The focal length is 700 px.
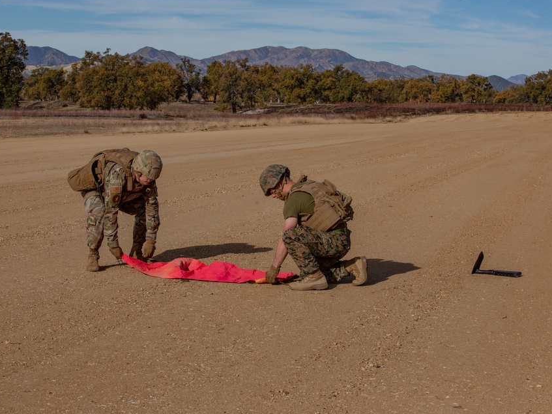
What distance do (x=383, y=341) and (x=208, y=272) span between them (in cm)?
247

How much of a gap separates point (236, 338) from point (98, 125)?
134 ft

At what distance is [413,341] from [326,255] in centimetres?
156

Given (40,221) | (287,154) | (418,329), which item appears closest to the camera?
(418,329)

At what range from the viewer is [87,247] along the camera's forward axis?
9213 mm

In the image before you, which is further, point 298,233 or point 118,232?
point 118,232

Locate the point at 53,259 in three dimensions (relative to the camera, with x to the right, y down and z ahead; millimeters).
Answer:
(-2729, 648, 8522)

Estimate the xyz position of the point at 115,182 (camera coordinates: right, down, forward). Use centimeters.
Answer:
(-168, -25, 725)

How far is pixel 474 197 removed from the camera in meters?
13.6

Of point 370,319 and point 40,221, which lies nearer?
point 370,319

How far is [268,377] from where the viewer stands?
4955 mm

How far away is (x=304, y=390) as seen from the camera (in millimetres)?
4752

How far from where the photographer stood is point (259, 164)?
65.2 ft

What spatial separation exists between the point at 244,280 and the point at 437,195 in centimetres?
740

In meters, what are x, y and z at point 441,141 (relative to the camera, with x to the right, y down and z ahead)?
(6.67, -2.63, 28.19)

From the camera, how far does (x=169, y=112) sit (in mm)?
67610

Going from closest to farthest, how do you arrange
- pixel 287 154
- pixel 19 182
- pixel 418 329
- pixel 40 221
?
pixel 418 329 → pixel 40 221 → pixel 19 182 → pixel 287 154

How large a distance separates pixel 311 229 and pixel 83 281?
256 cm

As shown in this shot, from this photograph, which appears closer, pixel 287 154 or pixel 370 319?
pixel 370 319

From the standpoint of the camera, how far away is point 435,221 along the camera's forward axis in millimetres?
11201

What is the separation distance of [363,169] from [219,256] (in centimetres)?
1016

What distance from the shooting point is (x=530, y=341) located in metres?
5.74

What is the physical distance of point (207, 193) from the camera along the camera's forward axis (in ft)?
46.2
